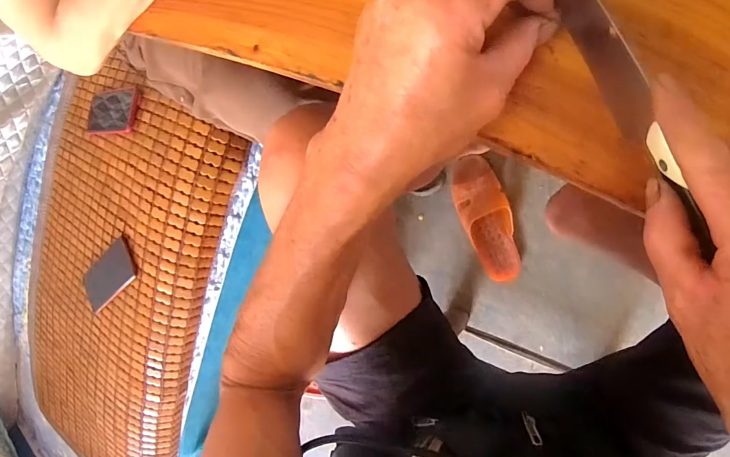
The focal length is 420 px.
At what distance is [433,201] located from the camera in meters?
0.871

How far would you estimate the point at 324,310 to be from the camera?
26.9 cm

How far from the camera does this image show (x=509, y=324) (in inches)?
32.72

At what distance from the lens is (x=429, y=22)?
0.148 meters

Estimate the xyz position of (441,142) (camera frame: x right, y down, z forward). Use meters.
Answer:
(0.033, -0.038, 0.181)

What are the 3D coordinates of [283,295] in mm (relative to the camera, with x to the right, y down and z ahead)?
(-49, 39, 247)

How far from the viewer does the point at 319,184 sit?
20.5 centimetres

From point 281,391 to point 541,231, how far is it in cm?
67.2

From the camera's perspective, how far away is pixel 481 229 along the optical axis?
0.819 m

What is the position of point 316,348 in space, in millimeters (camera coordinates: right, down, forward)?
(-37, 84, 291)

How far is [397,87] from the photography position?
0.166m

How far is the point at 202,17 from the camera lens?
0.287 m

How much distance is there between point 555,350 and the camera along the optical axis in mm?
788
